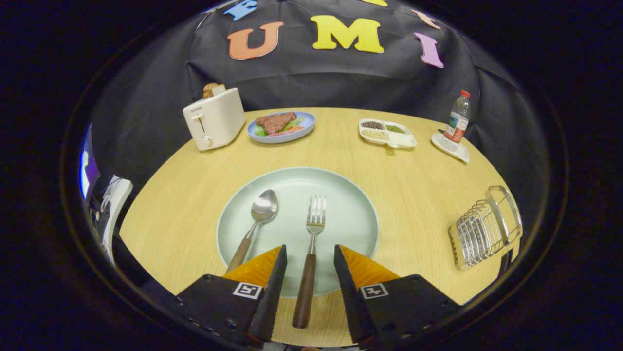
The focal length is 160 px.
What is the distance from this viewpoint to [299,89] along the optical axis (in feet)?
2.174

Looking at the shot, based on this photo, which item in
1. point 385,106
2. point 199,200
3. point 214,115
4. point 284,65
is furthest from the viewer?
point 385,106

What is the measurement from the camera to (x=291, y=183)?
0.813 ft

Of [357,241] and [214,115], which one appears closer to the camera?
[357,241]

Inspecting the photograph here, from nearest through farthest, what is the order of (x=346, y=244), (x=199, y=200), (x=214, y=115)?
1. (x=346, y=244)
2. (x=199, y=200)
3. (x=214, y=115)

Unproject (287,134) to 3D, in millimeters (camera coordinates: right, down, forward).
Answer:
(-68, -122, 355)

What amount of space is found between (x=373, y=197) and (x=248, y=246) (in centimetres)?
19.7

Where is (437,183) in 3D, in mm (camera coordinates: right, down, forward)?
(249, 9, 250)

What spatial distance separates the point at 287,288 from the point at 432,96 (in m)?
1.070

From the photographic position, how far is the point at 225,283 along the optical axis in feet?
0.195

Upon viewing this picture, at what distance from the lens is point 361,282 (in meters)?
0.075

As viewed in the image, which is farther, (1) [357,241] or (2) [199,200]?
(2) [199,200]

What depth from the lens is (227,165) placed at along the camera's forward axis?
0.316 m

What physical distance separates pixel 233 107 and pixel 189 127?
6.03 inches

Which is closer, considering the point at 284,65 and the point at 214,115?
the point at 214,115

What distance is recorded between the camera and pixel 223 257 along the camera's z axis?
0.437ft

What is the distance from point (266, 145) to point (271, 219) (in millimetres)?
249

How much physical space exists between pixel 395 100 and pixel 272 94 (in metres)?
0.650

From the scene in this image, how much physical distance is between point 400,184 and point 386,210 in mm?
77

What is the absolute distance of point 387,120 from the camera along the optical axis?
0.513 m

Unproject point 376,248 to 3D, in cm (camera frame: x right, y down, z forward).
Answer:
(6.5, 8.5, 14.5)

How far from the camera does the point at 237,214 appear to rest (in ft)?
0.648

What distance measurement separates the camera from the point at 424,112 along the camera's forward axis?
66.9 cm
